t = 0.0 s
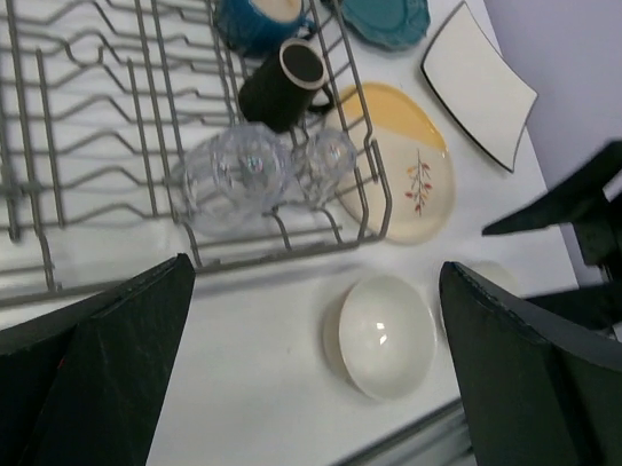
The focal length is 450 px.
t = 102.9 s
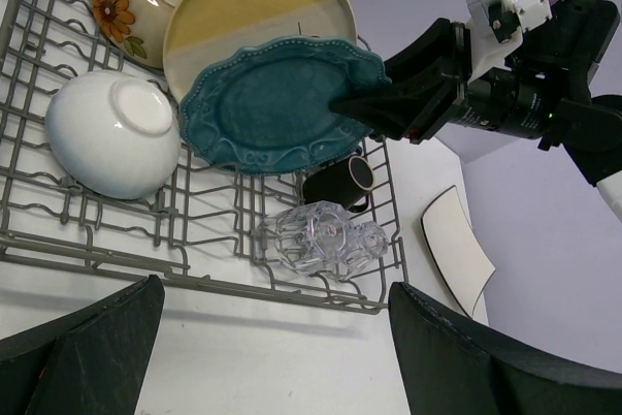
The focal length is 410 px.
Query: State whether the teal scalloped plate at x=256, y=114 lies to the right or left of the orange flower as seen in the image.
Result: right
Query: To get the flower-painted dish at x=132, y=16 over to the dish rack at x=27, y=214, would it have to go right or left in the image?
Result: left
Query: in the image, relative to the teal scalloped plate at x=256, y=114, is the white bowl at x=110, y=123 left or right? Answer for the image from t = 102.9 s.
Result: left
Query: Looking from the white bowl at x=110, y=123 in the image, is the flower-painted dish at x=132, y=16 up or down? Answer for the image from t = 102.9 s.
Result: up
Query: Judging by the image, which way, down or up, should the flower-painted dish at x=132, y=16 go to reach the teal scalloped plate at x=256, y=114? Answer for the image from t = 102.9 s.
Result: down
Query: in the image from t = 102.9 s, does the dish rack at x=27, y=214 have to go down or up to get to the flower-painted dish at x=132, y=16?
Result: up
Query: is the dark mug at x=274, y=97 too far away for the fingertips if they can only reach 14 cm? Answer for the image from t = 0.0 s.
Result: yes
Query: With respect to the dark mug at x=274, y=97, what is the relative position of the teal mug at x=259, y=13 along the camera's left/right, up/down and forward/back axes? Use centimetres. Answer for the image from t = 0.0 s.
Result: 1.4 to the left, then 8.0 up, then 0.1 forward
